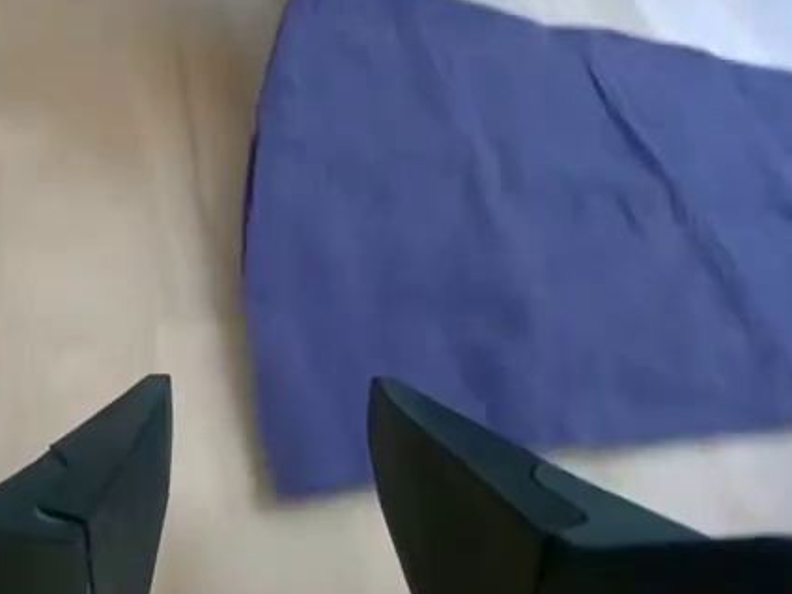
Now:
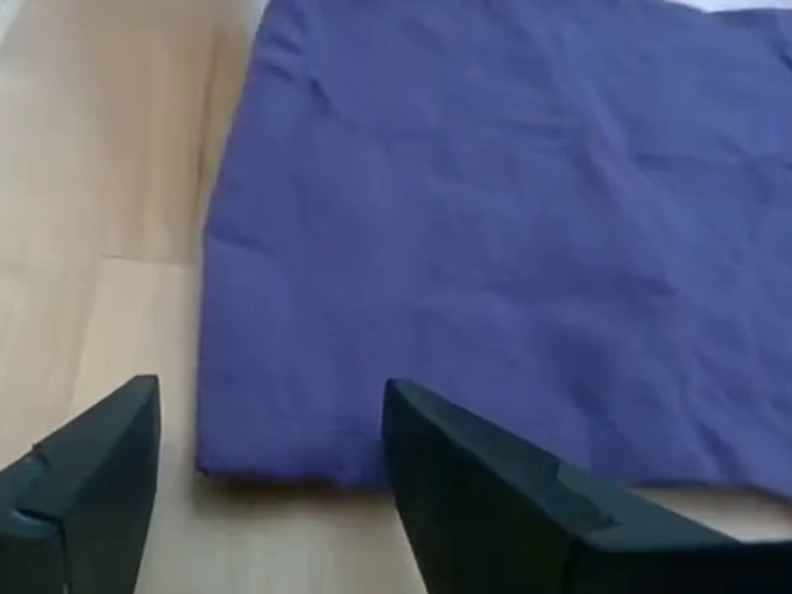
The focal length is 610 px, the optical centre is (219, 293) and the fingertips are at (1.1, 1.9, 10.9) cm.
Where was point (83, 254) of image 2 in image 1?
[137, 319]
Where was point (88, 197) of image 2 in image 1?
[123, 260]
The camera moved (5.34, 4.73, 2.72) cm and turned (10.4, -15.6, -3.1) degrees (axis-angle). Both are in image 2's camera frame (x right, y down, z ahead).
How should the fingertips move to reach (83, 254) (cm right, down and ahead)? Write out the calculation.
In image 1: (137, 319)
Lens distortion: small
Without the rotation = (137, 319) rotated by (-10.4, 15.6, 3.1) degrees = (300, 433)
Parallax in x = 300 - 83 = 217 px
Pixels from centre = 300 - 219 = 81 px
Depth = (focal length * move right - pixels from centre * move ahead) / parallax = (610 * 5.34 - 81 * 2.72) / 217 = (3257.4 - 220.32) / 217 = 3037.08 / 217 = 14.0 cm
Right of the camera = (x - centre x) * depth / focal length = (83 - 219) * 14.0 / 610 = -3.1 cm
Down from the camera = (y - centre y) * depth / focal length = (254 - 293) * 14.0 / 610 = -0.9 cm
From the fingertips = (right, down, depth) - fingertips = (-3.1, -0.9, 14.0) - (1.1, 1.9, 10.9) = (-4.2, -2.8, 3.1) cm
If I closed now, would that point be between the fingertips? no
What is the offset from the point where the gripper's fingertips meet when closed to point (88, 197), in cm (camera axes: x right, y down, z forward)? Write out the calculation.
In image 1: (123, 260)
Lens distortion: small
Without the rotation = (123, 260) rotated by (-10.4, 15.6, 3.1) degrees = (289, 371)
Parallax in x = 289 - 88 = 201 px
Pixels from centre = 289 - 219 = 70 px
Depth = (focal length * move right - pixels from centre * move ahead) / parallax = (610 * 5.34 - 70 * 2.72) / 201 = (3257.4 - 190.4) / 201 = 3067 / 201 = 15.3 cm
Right of the camera = (x - centre x) * depth / focal length = (88 - 219) * 15.3 / 610 = -3.3 cm
Down from the camera = (y - centre y) * depth / focal length = (197 - 293) * 15.3 / 610 = -2.4 cm
From the fingertips = (right, down, depth) - fingertips = (-3.3, -2.4, 15.3) - (1.1, 1.9, 10.9) = (-4.4, -4.3, 4.4) cm
If I closed now, would that point be between the fingertips? no
